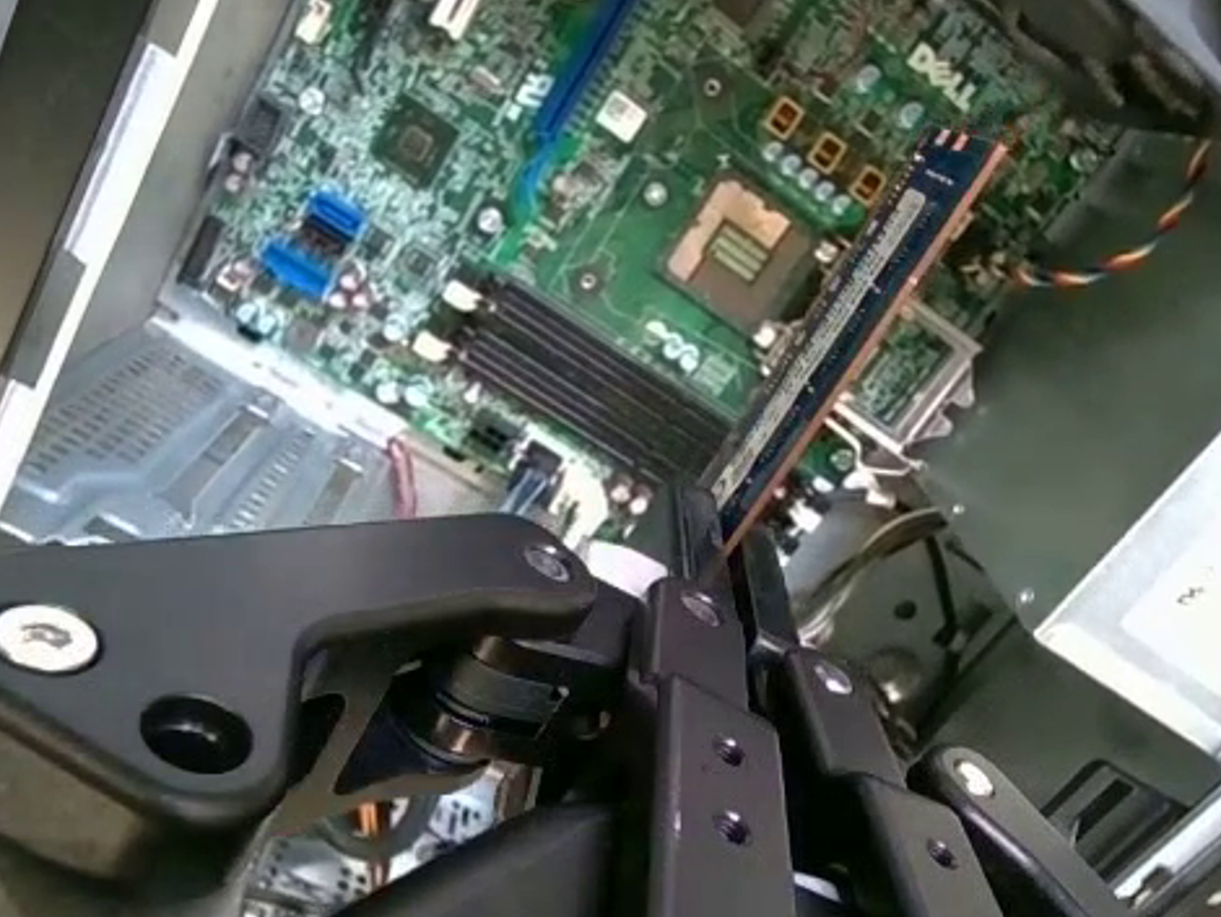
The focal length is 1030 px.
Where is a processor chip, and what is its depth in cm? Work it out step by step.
Location: (739, 261)
Opposite edges: (710, 310), (776, 205)
Apparent size = √((776 − 710)² + (310 − 205)²) = 124 px
Actual size ≈ 4.2 cm
Depth = focal length × actual size / apparent size = 1030 × 4.2 / 124 = 34.9 cm
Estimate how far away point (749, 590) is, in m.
0.134
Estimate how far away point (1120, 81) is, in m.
0.260
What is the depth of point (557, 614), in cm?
10.3
